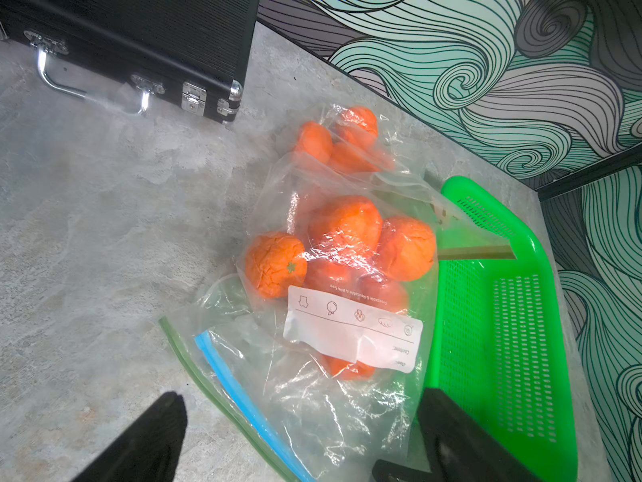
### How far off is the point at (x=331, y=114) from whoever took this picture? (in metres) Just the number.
0.407

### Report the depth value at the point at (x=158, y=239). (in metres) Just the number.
0.282

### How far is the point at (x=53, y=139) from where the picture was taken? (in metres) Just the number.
0.260

